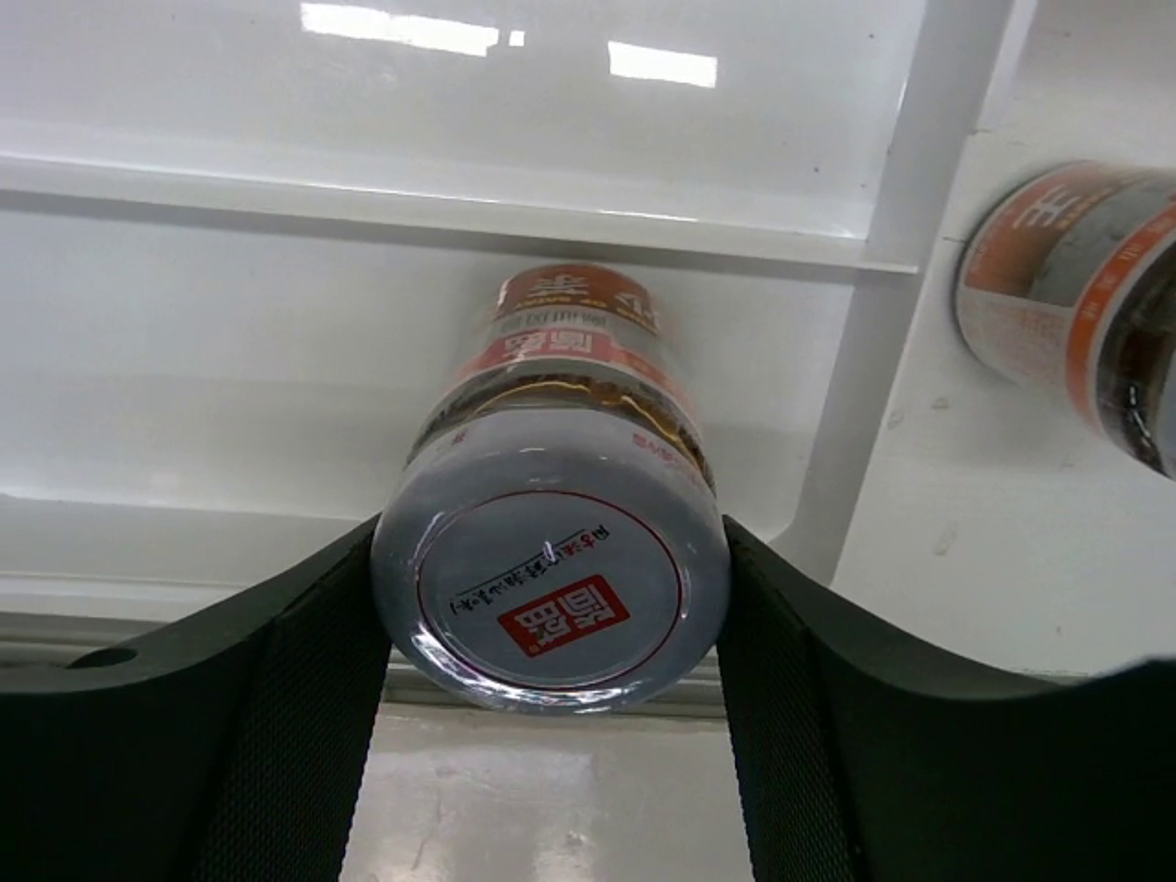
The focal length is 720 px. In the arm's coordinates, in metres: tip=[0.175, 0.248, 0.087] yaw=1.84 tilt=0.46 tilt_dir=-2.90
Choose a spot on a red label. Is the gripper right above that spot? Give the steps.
Red label: at (585, 607)
Going straight down, the gripper lands at: (558, 532)
Offset right in the picture ≈ 0.005 m
Offset up in the picture ≈ 0.005 m, after correcting for the viewing angle (in raw pixels, the point is below the landing spot)
Picture right, in the arm's axes = (cos(yaw), sin(yaw)) = (cos(1.84), sin(1.84)) = (-0.266, 0.964)
Picture up, in the arm's axes = (-sin(yaw), cos(yaw)) = (-0.964, -0.266)
Move = offset right × picture right + offset up × picture up = 0.005 × (-0.266, 0.964) + 0.005 × (-0.964, -0.266) = (-0.006, 0.003) m
New position = tip + move = (0.175, 0.248) + (-0.006, 0.003) = (0.169, 0.251) m
Length of the move = √((-0.006)² + 0.003²) = 0.007 m
Lined up (within 0.02 m)? 0.007 < 0.02, so yes
